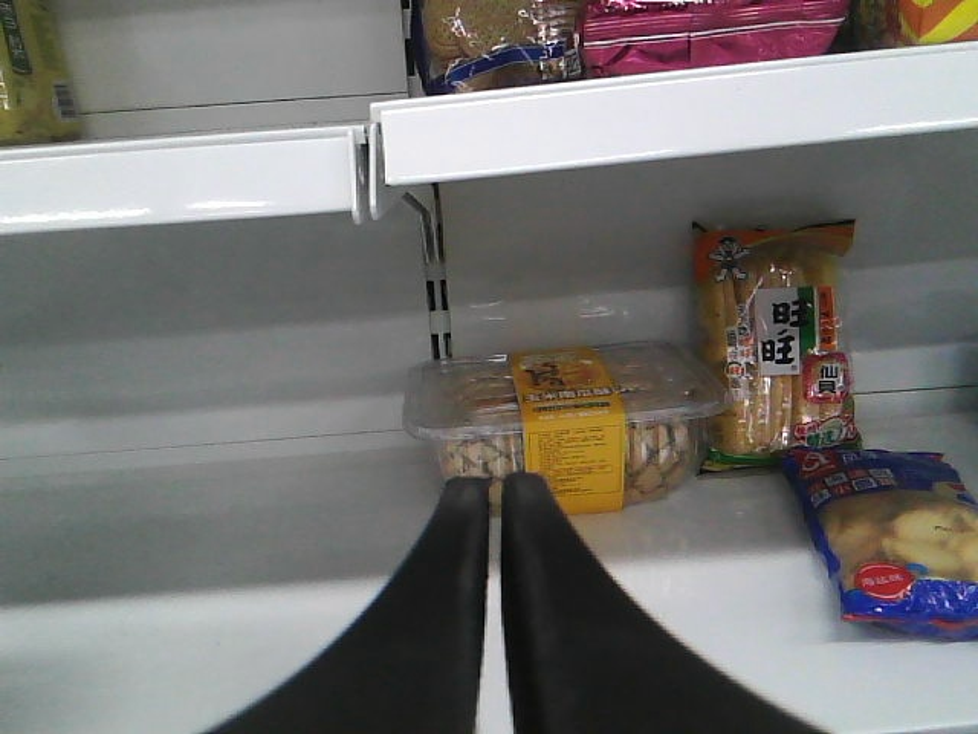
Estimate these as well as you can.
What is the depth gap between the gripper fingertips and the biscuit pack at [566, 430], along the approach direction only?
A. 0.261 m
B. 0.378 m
B

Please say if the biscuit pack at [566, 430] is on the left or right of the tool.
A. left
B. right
B

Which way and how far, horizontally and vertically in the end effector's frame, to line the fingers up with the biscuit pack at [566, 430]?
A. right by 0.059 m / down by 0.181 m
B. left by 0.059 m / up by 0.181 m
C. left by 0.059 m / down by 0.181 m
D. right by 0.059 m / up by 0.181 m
A

